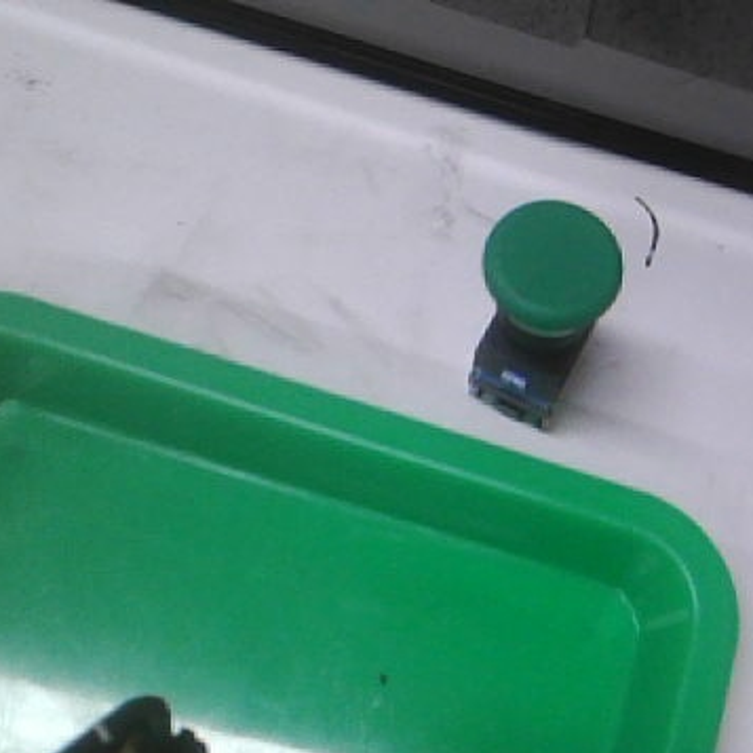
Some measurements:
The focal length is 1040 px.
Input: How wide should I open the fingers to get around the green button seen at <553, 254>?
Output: 3.7 cm
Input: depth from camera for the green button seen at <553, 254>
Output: 27.4 cm
